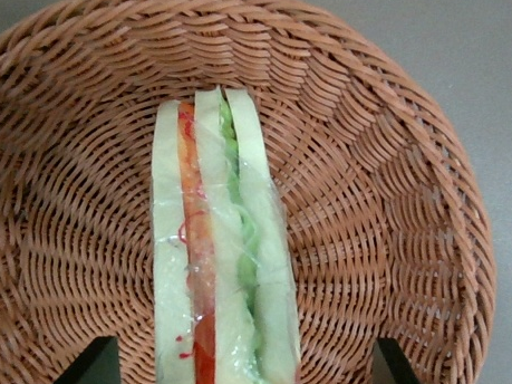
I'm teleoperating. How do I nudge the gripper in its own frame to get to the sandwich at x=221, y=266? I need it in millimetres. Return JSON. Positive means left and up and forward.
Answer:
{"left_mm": 9, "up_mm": 32, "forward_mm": -6}
